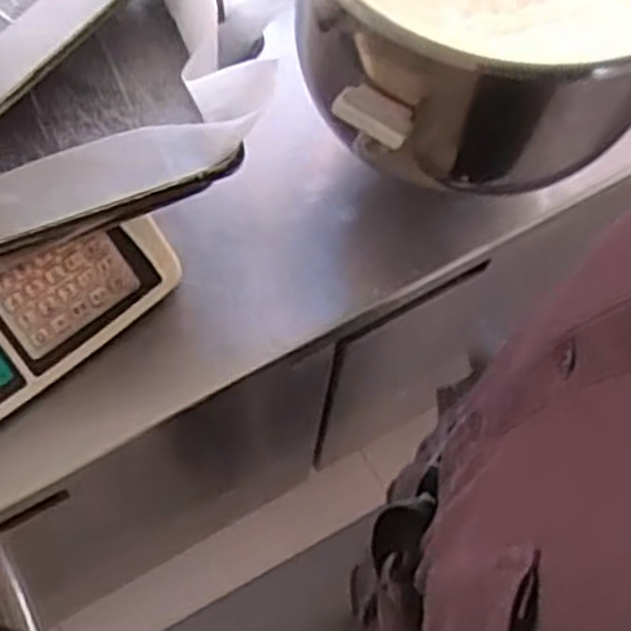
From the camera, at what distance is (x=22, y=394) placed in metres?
0.79

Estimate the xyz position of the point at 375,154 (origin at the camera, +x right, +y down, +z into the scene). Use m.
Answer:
(0.051, -0.139, 0.746)

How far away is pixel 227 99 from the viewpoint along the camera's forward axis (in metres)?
0.65

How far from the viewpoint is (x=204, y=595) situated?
154.0 centimetres

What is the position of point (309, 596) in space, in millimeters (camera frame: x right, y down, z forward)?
(-14, 521, 1650)

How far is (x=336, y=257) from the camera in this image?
900 mm

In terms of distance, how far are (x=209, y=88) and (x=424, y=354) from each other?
2.938ft

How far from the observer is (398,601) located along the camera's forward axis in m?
0.44

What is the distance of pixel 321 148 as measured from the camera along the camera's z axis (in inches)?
37.58

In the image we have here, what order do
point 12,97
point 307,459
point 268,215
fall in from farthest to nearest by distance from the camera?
point 307,459 > point 268,215 > point 12,97

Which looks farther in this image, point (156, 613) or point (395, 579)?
point (156, 613)

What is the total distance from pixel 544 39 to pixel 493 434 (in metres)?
0.46

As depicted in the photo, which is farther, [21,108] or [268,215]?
[268,215]

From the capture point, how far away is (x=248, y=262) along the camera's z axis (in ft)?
2.94

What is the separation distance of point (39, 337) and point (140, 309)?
0.10 meters

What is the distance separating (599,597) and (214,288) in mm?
663

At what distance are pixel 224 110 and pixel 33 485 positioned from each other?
38.9 cm

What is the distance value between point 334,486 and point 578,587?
1304mm

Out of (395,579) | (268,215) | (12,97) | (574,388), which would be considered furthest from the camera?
(268,215)

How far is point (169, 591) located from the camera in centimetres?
149.3

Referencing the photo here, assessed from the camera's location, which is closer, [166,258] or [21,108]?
[21,108]

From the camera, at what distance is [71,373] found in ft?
2.65

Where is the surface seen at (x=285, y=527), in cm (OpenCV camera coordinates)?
(-5.4, 37.0, 154.2)
